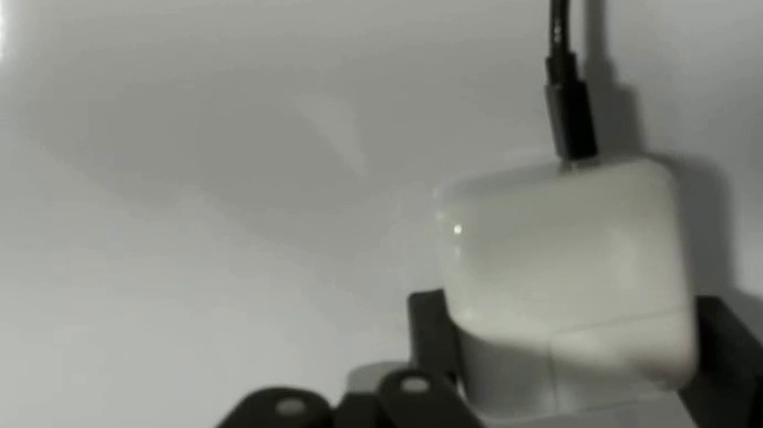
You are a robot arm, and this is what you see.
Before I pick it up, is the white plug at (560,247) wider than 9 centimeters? No.
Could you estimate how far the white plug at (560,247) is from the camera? About 151 millimeters.
